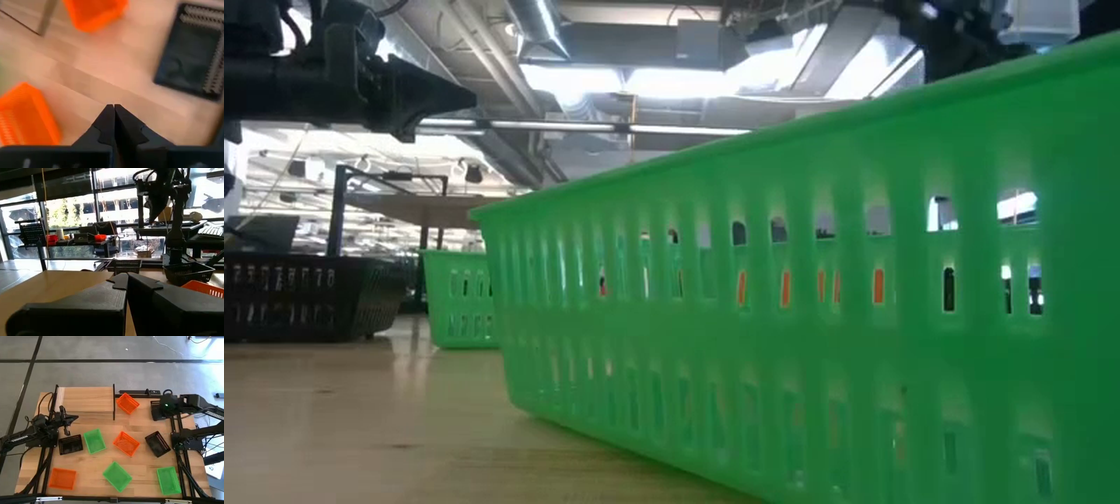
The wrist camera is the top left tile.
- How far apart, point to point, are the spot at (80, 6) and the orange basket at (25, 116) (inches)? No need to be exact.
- 12 in
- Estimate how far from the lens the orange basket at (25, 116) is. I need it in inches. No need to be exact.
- 14 in
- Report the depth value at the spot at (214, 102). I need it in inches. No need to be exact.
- 13 in
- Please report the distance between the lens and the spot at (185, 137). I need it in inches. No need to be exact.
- 13 in
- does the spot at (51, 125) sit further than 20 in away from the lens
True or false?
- false
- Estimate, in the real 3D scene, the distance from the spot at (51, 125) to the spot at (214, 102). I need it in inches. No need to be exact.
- 13 in
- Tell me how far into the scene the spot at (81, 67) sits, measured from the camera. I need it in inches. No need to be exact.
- 14 in
